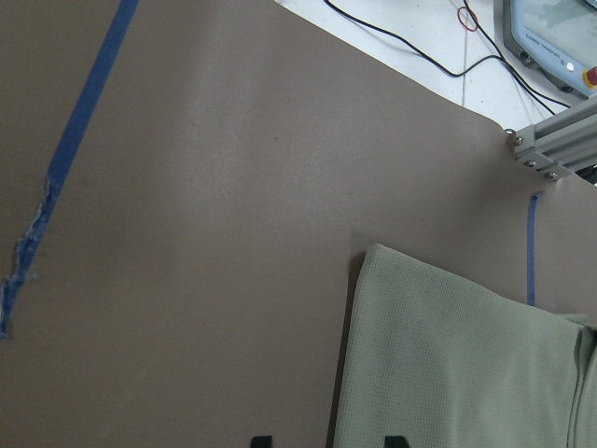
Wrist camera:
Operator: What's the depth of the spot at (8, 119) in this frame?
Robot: 9.4 in.
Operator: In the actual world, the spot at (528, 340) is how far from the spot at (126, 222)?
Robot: Best guess: 13.7 in.
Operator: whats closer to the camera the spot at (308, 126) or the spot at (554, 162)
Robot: The spot at (308, 126), by the look of it.
